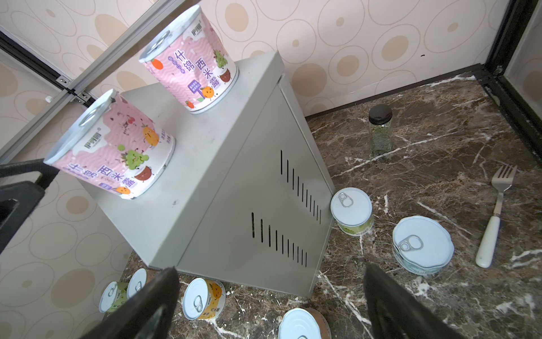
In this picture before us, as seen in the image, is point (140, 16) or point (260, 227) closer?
point (260, 227)

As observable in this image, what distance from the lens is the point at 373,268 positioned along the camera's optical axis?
0.086 metres

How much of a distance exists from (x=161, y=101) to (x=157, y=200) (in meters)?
0.197

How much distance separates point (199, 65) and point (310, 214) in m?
0.261

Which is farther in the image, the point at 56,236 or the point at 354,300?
the point at 56,236

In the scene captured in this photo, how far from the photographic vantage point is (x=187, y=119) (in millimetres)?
213

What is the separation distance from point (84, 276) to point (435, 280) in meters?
0.981

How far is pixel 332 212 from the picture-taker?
0.379 metres

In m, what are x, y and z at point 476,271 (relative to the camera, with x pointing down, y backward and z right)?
(0.150, -0.292, 0.318)

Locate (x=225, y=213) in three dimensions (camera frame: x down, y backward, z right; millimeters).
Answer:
(39, -170, -41)

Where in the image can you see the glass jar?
(380,129)

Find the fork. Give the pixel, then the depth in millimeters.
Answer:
(495, 217), 306 millimeters

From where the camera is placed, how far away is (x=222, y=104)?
0.624 feet

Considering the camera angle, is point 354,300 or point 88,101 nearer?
point 354,300

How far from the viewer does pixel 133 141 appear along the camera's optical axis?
15.8 cm

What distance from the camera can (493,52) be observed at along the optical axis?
0.444m

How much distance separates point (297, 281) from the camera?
1.047 feet

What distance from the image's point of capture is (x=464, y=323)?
273 millimetres

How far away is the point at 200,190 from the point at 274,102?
0.381ft
